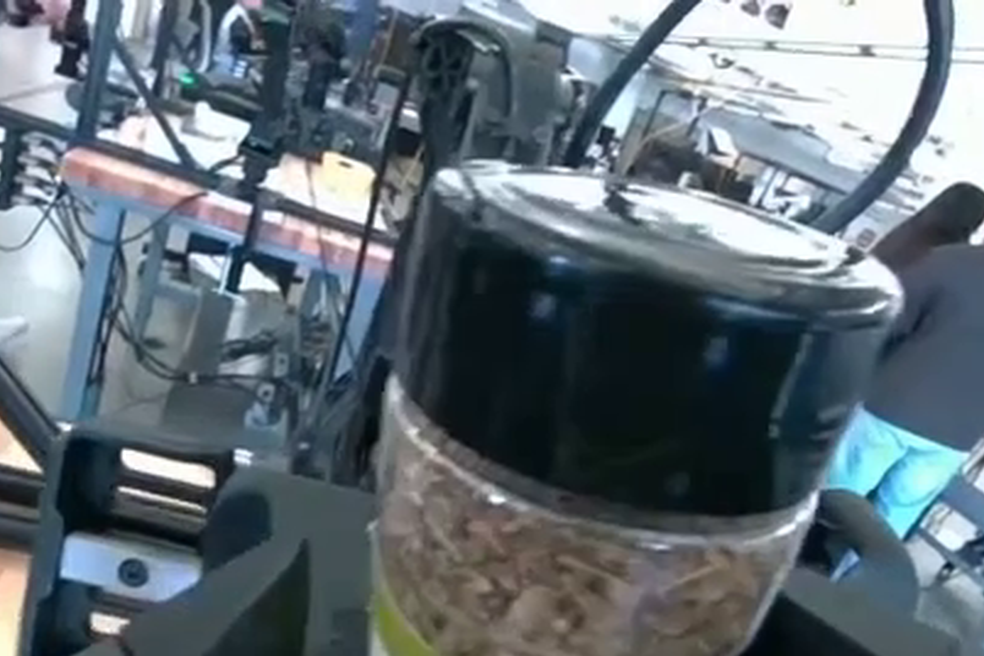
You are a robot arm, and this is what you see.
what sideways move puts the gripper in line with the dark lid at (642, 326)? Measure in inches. I'd say 0.2 in to the right.
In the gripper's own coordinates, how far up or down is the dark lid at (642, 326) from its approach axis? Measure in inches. Estimate: 1.7 in up.
